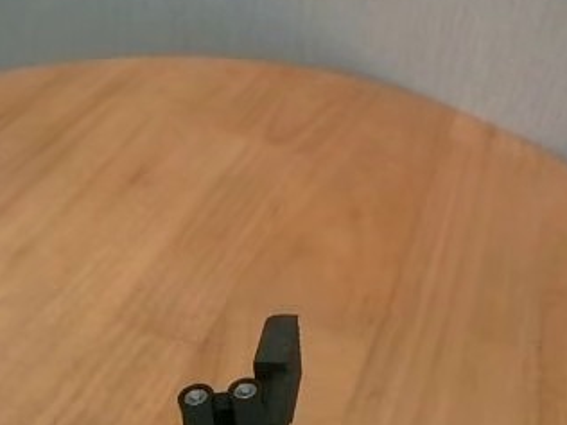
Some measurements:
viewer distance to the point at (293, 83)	53.7 cm.
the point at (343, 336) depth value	35.8 cm.
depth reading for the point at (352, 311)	37.0 cm.
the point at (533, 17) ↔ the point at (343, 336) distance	25.6 cm.
